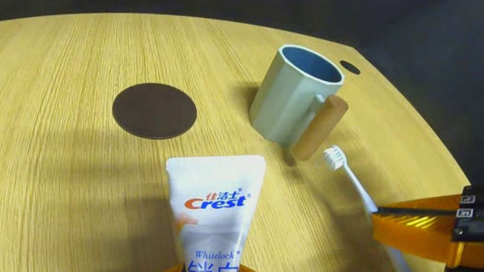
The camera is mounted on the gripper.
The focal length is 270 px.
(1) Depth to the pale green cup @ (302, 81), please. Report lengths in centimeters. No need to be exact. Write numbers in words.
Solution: twenty-two centimetres
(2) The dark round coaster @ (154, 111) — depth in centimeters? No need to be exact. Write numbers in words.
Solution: twenty-seven centimetres
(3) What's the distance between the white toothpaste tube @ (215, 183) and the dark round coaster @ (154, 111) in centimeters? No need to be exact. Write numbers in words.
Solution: seventeen centimetres
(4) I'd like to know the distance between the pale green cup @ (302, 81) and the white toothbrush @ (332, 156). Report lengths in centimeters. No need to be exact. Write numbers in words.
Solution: eight centimetres
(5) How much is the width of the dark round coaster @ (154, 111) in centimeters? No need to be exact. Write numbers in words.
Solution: nine centimetres
